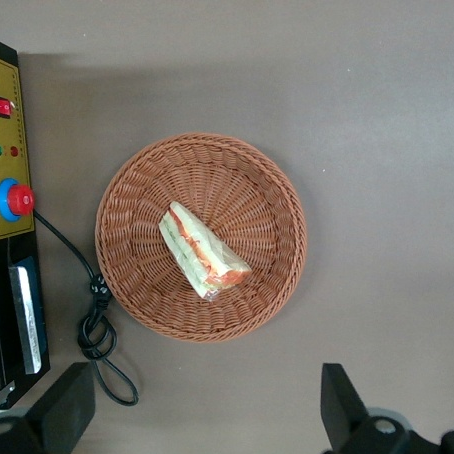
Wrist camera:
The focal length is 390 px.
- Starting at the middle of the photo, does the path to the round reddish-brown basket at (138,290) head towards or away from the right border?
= away from
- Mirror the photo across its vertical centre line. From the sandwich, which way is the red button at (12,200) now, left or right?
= right
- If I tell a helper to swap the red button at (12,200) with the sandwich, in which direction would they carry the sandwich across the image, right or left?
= left
